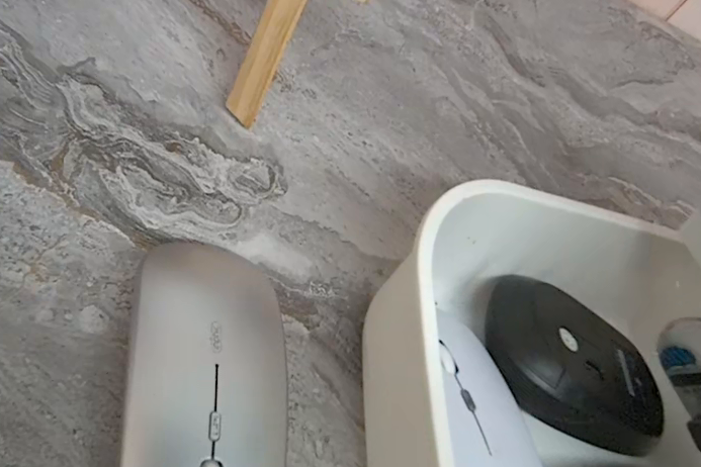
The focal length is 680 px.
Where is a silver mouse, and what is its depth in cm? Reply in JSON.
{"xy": [206, 408], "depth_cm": 21.8}
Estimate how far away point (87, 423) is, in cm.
22.5
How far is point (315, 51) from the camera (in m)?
0.350
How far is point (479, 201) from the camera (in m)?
0.253
